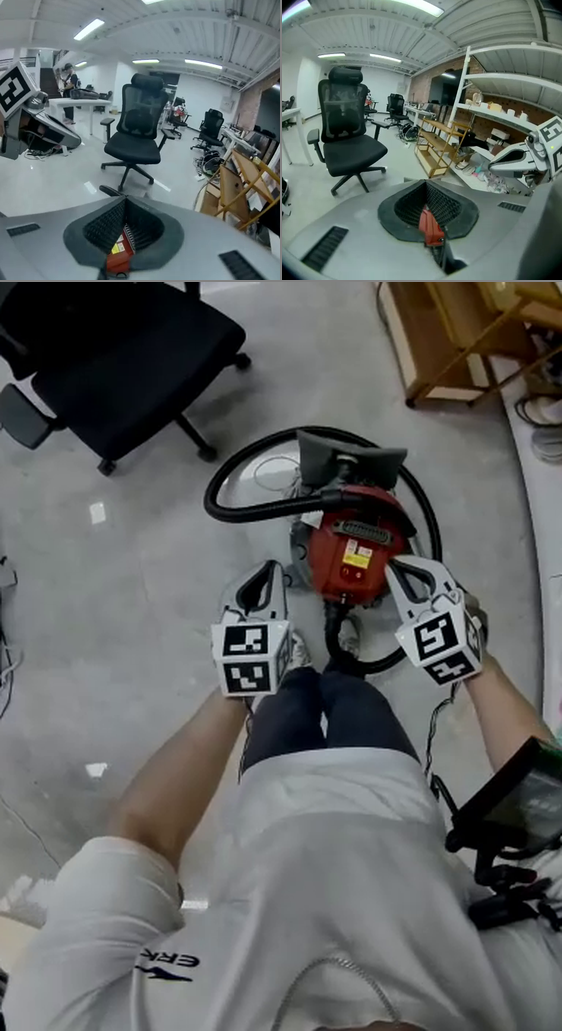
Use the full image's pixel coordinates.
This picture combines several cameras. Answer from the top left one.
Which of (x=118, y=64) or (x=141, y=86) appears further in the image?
(x=118, y=64)

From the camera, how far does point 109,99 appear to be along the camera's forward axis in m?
4.093

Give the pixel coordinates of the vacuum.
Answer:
(118, 255)

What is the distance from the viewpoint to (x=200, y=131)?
2235mm

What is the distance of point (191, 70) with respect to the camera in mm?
3646

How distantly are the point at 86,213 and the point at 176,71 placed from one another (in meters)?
5.331

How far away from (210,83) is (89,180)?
5320 millimetres

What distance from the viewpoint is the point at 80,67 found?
4.459 metres

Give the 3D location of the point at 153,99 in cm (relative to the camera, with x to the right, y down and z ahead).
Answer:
(14.7, -44.2, 105.1)

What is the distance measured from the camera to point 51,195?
2.025ft

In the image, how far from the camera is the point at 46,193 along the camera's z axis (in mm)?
608

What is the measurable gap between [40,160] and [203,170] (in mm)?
2494

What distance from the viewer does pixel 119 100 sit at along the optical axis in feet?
13.847

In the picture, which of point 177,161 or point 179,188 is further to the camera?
point 177,161

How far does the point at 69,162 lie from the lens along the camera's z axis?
41.64 inches

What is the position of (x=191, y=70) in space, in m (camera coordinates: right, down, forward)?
(2.282, -3.028, 3.653)

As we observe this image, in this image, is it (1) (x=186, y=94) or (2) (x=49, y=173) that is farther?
(1) (x=186, y=94)

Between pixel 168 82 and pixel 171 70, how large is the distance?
0.594m
